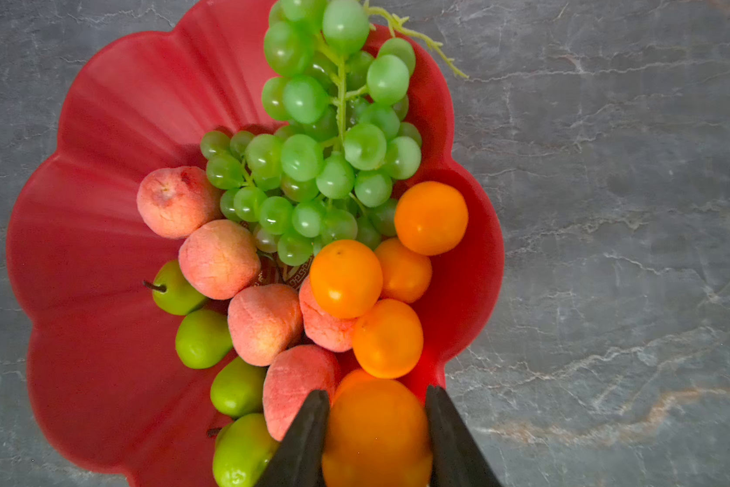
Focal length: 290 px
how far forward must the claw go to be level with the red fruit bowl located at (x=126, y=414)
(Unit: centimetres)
About 3.9 cm.
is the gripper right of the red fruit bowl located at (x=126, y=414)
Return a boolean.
True
